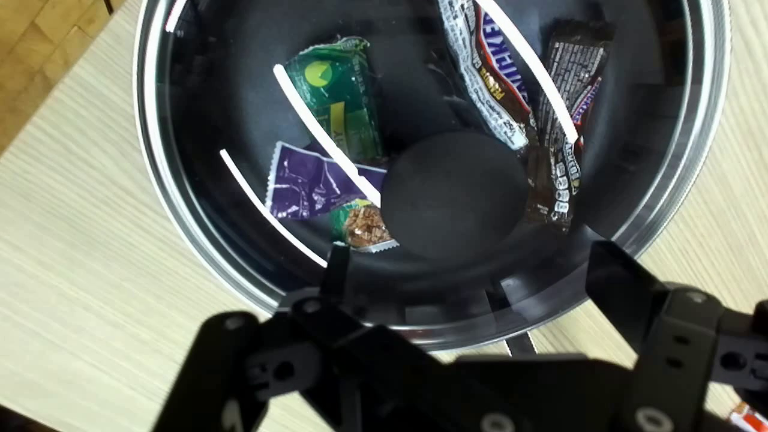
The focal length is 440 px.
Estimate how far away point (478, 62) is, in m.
0.244
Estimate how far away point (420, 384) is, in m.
0.079
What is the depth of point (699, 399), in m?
0.073
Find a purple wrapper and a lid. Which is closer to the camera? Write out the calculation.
Purple wrapper: pixel (310, 186), depth ≈ 22.8 cm
Lid: pixel (305, 119), depth ≈ 25.5 cm
Comparison: 22.8 < 25.5
Answer: purple wrapper
